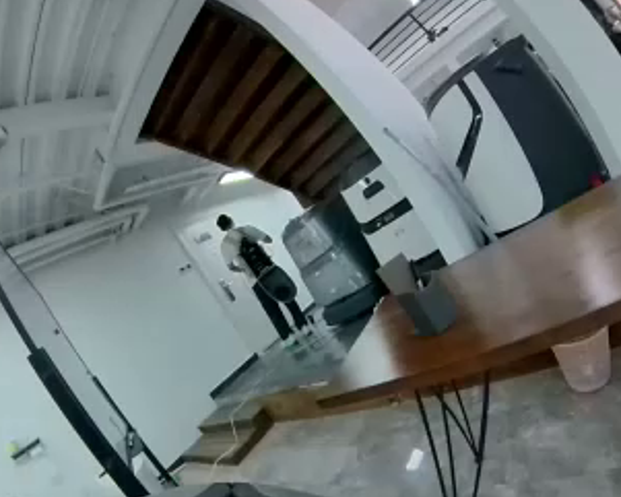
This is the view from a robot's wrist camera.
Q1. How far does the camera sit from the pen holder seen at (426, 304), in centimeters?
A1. approx. 58.7 cm

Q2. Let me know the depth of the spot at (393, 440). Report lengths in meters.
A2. approx. 1.367 m

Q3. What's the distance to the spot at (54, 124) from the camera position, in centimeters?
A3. approx. 163.5 cm

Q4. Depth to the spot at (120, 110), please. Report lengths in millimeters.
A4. approx. 1959 mm

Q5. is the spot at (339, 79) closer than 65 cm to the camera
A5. no

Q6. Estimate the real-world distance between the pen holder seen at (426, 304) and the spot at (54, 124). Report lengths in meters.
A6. approx. 2.334 m

